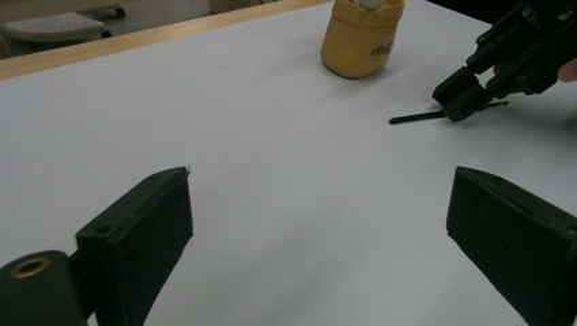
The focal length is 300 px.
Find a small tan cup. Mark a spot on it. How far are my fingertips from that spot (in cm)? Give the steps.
Where the fingertips would meet: pixel (314, 182), depth: about 11.4 cm
Small tan cup: pixel (361, 30), depth: about 30.3 cm
Ahead = object depth - fingertip depth = 30.3 - 11.4 = 18.9 cm
Right of the fingertips: about 6.5 cm
Down from the fingertips: about -14.4 cm
Total distance = sqrt(ahead^2 + right^2 + down^2) = sqrt(18.9^2 + 6.5^2 + (-14.4)^2) = 24.6 cm
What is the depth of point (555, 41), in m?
0.229
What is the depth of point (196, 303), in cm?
16.5
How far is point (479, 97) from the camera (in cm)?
27.2
